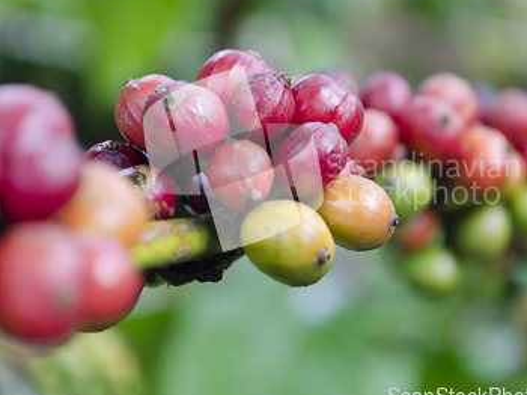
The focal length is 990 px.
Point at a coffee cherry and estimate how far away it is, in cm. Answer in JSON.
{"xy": [38, 282], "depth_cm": 11.3}
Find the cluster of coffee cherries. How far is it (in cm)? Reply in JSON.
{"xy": [508, 204], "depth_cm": 23.4}
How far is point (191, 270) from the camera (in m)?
0.146
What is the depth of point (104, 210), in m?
0.121
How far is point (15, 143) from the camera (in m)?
0.119
